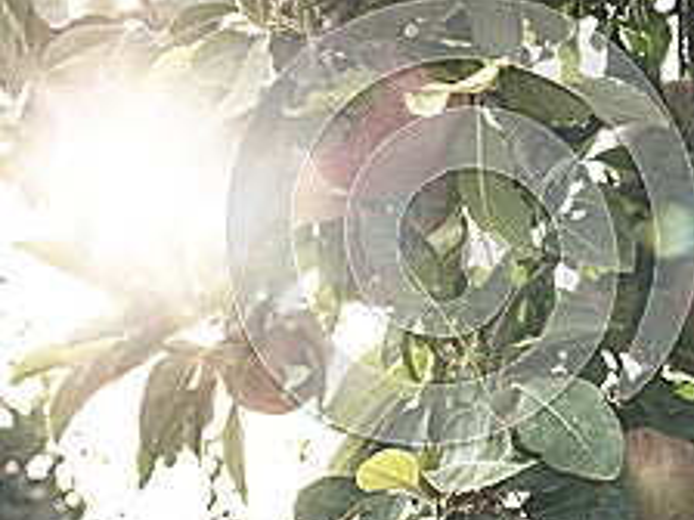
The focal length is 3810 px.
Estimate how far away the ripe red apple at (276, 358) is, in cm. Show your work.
Edge pixels: (225, 364), (326, 364)
Actual size ≈ 4.7 cm
Apparent size = 326 − 225 = 101 px
Depth = focal length × actual size ÷ apparent size = 3810 × 4.7 ÷ 101 = 177.3 cm
